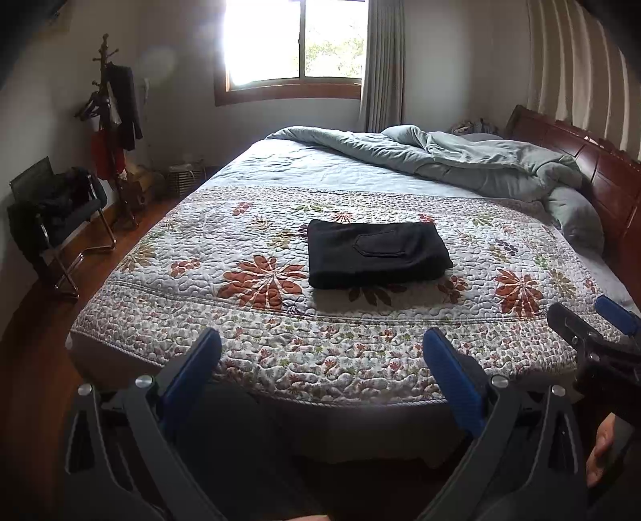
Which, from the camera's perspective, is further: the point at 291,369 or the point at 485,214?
the point at 485,214

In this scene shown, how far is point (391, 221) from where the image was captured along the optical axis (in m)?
0.729

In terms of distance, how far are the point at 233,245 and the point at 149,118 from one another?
8.412ft

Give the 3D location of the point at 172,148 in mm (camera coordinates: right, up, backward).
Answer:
(-1627, 1247, -2116)

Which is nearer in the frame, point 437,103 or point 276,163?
point 276,163

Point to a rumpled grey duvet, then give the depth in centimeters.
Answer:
(461, 160), 98.8 centimeters

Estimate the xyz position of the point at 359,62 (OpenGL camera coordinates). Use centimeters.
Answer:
(35.2, 188.8, -172.7)

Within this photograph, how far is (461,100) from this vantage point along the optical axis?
1.683 meters

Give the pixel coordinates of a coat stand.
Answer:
(105, 73)

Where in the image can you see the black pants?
[377,255]

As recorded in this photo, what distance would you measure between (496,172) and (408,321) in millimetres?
958

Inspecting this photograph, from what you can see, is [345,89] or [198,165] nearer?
[345,89]

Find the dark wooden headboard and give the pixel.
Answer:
[601, 168]

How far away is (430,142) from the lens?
116.2 cm

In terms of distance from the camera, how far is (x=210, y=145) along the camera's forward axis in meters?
2.142

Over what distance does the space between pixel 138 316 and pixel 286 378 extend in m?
0.336

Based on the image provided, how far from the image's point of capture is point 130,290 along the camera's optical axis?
1.454ft

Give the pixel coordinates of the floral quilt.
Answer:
(257, 321)

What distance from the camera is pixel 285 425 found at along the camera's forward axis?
0.328 meters

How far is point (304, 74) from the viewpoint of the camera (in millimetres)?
1828

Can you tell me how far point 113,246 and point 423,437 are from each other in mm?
2112

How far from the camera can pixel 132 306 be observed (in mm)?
411
